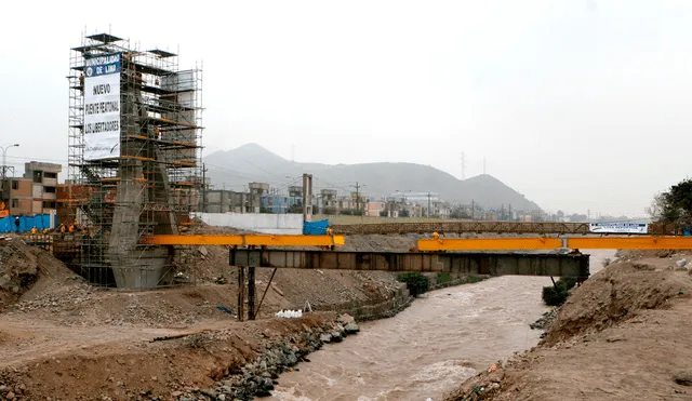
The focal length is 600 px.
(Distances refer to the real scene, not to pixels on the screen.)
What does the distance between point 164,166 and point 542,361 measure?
28.6 meters

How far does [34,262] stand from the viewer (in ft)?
112

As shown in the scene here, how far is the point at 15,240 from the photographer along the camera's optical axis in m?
34.8

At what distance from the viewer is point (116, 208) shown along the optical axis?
35.8 metres

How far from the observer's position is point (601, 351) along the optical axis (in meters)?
17.1

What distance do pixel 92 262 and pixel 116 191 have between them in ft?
14.8

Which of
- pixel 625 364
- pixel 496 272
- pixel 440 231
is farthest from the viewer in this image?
pixel 440 231

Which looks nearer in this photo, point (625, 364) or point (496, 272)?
point (625, 364)

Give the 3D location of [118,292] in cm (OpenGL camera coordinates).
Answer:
(-1263, -510, -3303)

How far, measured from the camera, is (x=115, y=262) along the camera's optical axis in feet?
115

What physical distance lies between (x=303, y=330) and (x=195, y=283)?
9376 millimetres

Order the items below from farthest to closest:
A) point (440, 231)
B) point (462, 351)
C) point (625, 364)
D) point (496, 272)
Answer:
point (440, 231)
point (462, 351)
point (496, 272)
point (625, 364)

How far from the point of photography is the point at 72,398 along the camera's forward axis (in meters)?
18.9

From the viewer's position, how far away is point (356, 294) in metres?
47.0

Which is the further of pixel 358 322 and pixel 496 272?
pixel 358 322

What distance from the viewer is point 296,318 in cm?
3381

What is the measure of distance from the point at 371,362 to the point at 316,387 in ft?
17.3

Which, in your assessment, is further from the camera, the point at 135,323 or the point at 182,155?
the point at 182,155

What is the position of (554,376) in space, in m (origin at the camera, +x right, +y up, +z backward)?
(5.11, -4.33, -14.62)

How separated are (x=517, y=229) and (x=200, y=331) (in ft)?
175

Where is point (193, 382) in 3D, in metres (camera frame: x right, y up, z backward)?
(-5.70, -6.77, -22.19)

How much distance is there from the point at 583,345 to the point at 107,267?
27.3 meters

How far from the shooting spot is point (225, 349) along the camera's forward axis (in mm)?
25531
